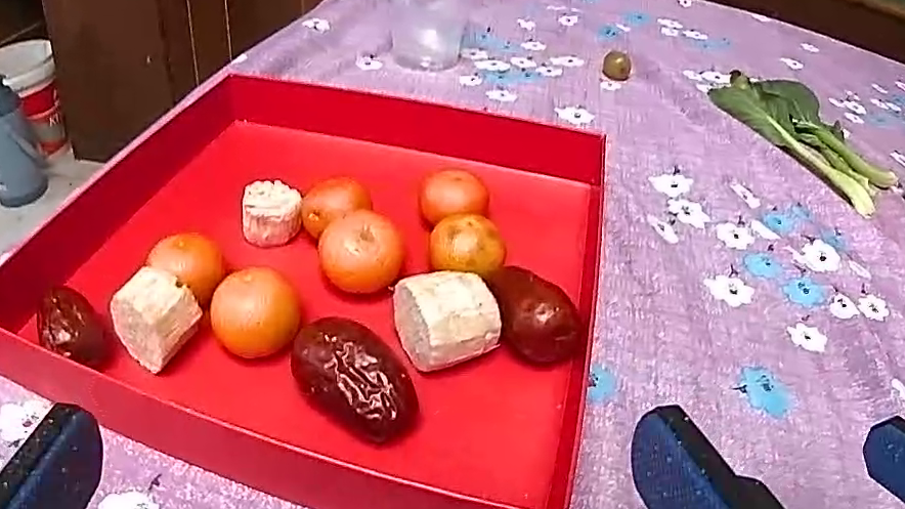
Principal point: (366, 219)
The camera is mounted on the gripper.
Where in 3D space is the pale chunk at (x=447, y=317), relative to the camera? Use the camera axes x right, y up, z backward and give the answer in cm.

[2.9, -3.4, -22.5]

